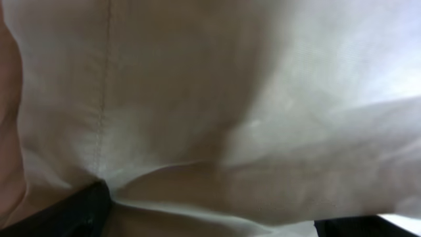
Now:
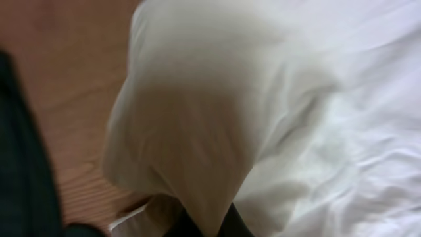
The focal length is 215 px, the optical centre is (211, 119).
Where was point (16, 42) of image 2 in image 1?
out of view
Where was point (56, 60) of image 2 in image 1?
out of view
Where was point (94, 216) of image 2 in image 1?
out of view
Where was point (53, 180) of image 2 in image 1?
out of view
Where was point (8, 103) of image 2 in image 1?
out of view
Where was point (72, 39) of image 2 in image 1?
out of view
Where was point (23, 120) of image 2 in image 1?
out of view
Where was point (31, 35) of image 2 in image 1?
out of view
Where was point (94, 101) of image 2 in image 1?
out of view
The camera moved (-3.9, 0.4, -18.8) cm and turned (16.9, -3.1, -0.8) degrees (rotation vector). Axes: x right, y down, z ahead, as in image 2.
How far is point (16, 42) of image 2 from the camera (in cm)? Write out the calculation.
Same point in image 1: out of view, so can't triangulate
Depth ~ 26.6 cm
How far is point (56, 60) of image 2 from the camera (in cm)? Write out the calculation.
Same point in image 1: out of view, so can't triangulate
Depth ~ 26.7 cm
